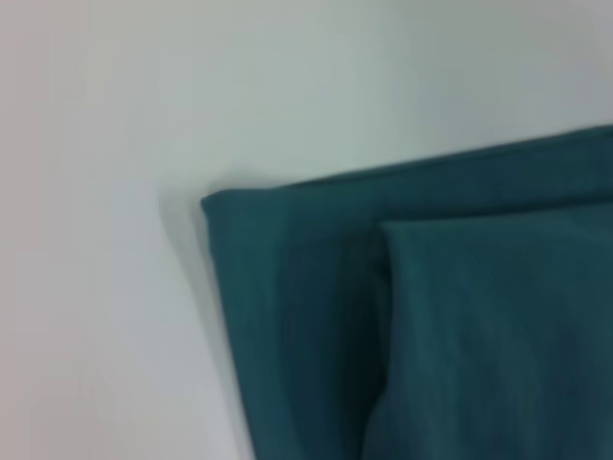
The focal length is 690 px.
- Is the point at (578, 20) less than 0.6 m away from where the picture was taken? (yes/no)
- Yes.
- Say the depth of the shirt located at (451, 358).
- Approximately 215 mm.
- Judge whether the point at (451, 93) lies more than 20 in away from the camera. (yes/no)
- No.
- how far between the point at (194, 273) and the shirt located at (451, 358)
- Approximately 86 mm.
